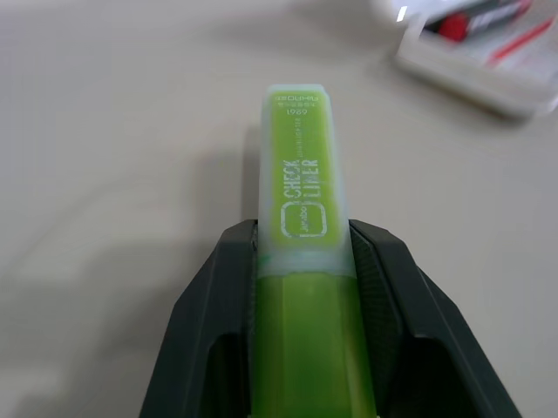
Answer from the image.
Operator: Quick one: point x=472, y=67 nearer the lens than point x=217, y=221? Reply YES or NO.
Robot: NO
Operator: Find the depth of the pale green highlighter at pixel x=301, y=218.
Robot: about 3.6 inches
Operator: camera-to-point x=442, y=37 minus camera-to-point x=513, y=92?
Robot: about 1.9 inches
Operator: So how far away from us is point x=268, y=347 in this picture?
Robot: about 2.9 inches
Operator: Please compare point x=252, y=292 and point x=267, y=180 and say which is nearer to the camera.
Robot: point x=252, y=292
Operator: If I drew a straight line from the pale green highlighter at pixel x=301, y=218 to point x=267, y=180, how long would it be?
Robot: about 0.7 inches
